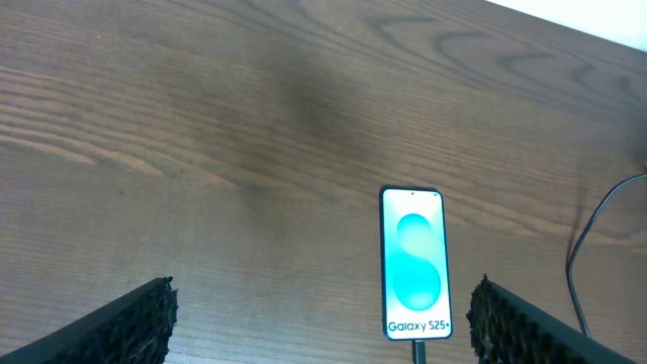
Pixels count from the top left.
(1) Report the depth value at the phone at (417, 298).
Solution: About 343 mm.
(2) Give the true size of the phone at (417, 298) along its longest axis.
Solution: About 160 mm.
